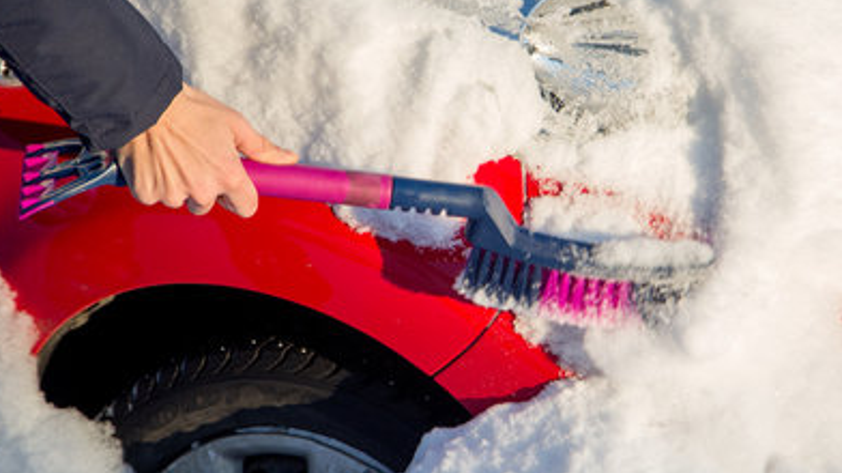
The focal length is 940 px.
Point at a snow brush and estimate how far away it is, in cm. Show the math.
Pixel: (484, 231)
Edge pixels: (26, 147), (690, 282)
Span in pixels = √((690 − 26)² + (282 − 147)²) = 678 px
Actual span ≈ 54.9 cm
Depth = focal length × actual span ÷ span in pixels = 940 × 54.9 ÷ 678 = 76.1 cm
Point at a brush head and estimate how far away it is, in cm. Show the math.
Pixel: (565, 289)
Edge pixels: (458, 280), (686, 291)
Span in pixels = √((686 − 458)² + (291 − 280)²) = 228 px
Actual span ≈ 19.0 cm
Depth = focal length × actual span ÷ span in pixels = 940 × 19.0 ÷ 228 = 78.3 cm
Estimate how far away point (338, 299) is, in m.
0.800
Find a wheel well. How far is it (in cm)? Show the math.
Pixel: (198, 330)
Edge pixels: (48, 342), (469, 416)
Span in pixels = √((469 − 48)² + (416 − 342)²) = 427 px
Actual span ≈ 40.4 cm
Depth = focal length × actual span ÷ span in pixels = 940 × 40.4 ÷ 427 = 88.9 cm
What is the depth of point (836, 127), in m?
0.761
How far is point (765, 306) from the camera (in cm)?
76.0
